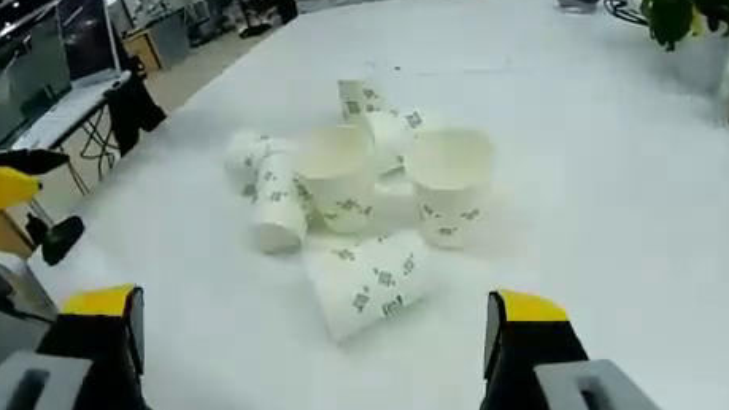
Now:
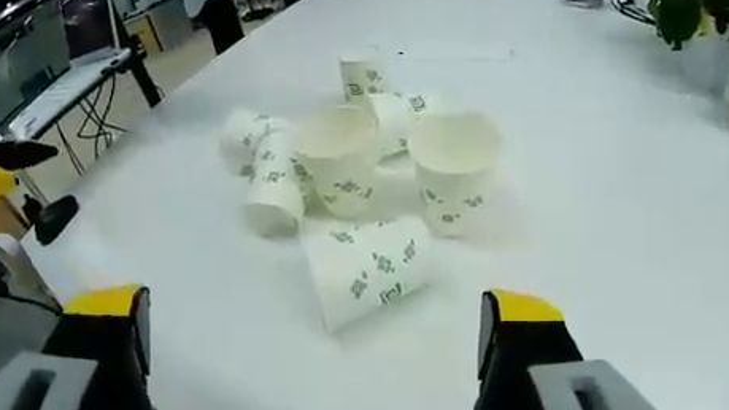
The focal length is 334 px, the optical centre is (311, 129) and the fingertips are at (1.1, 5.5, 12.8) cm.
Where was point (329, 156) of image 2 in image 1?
[329, 176]
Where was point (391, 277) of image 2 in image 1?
[392, 290]
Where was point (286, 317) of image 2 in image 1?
[290, 330]
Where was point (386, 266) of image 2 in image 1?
[387, 279]
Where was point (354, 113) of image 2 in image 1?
[352, 132]
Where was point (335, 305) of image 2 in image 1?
[339, 318]
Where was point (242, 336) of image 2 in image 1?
[248, 349]
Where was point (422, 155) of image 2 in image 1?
[419, 173]
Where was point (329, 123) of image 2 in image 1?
[328, 143]
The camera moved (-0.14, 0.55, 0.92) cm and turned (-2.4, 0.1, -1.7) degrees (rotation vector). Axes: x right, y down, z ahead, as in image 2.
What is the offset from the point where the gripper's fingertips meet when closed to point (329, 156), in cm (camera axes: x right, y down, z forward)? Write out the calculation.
Match in image 1: (329, 176)
Lens distortion: small
Corrected for the turn = (329, 176) rotated by (2.4, -0.1, 1.7) degrees = (327, 162)
Shift in y = 162 - 156 = 6 px, too small to triangulate
Depth ≈ 25.3 cm
Right of the camera = (x - centre x) × depth / focal length = (329 - 311) × 25.3 / 334 = 1.4 cm
Down from the camera = (y - centre y) × depth / focal length = (156 - 129) × 25.3 / 334 = 2.0 cm
Offset = (right, down, depth) - fingertips = (1.4, 2.0, 25.3) - (1.1, 5.5, 12.8) = (0.3, -3.5, 12.5) cm
Between the fingers? no
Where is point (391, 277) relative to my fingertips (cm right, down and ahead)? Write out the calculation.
Match in image 1: (392, 290)
Lens distortion: too large to triangulate
Depth ≈ 19.5 cm
Right of the camera ≈ 5.1 cm
Down from the camera ≈ 9.5 cm
Offset = (right, down, depth) - fingertips = (5.1, 9.5, 19.5) - (1.1, 5.5, 12.8) = (4.0, 4.0, 6.7) cm
Between the fingers? no
